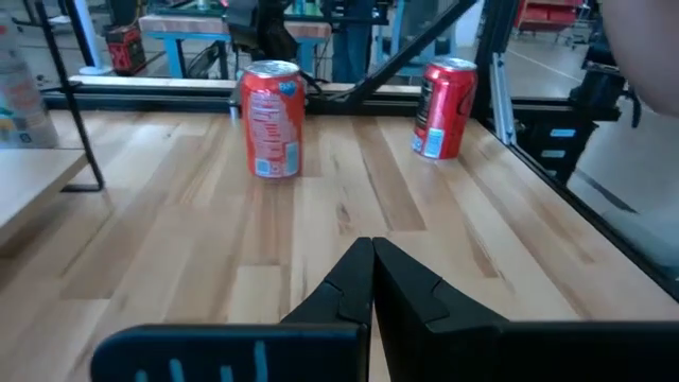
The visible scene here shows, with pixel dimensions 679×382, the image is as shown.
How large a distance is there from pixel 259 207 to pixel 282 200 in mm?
27

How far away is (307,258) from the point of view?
0.985 ft

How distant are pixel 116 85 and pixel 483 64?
2.067 ft

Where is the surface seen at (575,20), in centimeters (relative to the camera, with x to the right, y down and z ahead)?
(365.1, -270.8, 530.4)

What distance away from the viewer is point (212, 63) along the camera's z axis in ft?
7.28

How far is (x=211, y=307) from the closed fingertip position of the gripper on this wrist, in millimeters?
188

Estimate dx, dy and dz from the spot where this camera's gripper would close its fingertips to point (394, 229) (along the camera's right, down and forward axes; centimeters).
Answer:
(4.2, 1.6, 23.0)

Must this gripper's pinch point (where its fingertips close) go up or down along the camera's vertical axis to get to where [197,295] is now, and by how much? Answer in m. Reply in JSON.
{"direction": "down", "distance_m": 0.058}

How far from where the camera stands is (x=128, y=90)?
22.69 inches

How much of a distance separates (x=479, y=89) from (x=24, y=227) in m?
0.63

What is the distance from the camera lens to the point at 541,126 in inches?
24.48

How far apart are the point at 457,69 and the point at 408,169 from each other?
0.13 metres

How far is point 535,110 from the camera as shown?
23.94 inches

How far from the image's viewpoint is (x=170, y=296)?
0.843 ft

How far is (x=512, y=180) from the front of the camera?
434 millimetres

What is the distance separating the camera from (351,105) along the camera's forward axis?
22.95 inches

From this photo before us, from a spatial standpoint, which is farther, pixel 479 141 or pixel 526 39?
pixel 526 39

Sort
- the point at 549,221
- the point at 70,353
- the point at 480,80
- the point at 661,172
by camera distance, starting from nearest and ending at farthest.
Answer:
the point at 70,353 < the point at 549,221 < the point at 480,80 < the point at 661,172

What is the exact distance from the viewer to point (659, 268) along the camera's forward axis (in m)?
0.31

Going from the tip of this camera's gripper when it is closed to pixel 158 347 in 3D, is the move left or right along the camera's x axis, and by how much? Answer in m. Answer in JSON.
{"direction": "left", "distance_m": 0.029}

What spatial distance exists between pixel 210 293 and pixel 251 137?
0.17 m

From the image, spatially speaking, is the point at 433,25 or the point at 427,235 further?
the point at 433,25

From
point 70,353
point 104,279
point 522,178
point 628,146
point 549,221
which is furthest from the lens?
point 628,146

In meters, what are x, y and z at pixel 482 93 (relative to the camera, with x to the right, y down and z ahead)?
(0.241, -0.172, 0.586)

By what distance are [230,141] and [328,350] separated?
1.570 ft

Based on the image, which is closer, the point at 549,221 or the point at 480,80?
the point at 549,221

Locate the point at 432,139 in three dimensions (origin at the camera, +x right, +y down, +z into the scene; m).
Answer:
(0.117, -0.070, 0.444)
